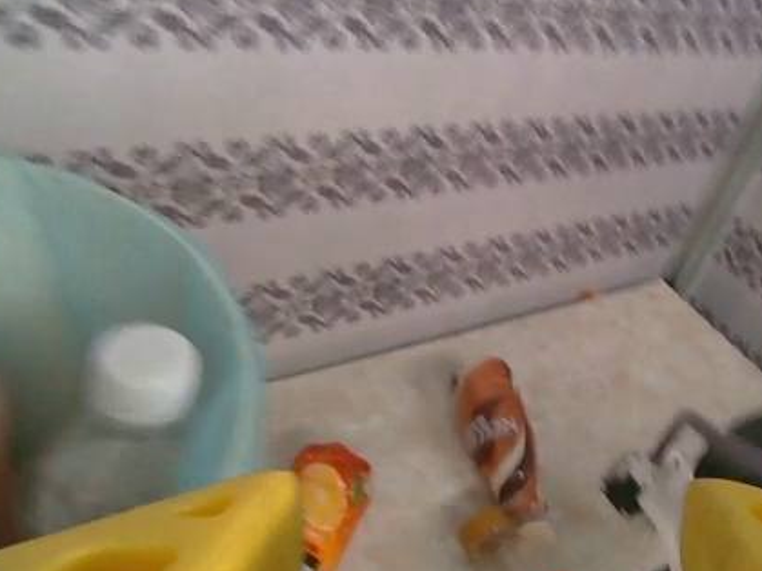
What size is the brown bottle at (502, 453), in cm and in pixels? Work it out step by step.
Physical size ≈ 13.4 cm
Endpoints: (474, 367), (525, 521)
Size in pixels = √((525 − 474)² + (521 − 367)²) = 162 px
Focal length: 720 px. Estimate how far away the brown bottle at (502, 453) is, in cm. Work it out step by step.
Distance from the camera = focal length × physical size / size in pixels = 720 × 13.4 / 162 = 59.6 cm
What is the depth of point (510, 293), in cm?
79.1
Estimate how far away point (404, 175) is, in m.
0.593
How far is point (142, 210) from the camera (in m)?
0.297
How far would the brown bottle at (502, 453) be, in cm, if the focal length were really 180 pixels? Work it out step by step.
Distance from the camera = focal length × physical size / size in pixels = 180 × 13.4 / 162 = 14.9 cm
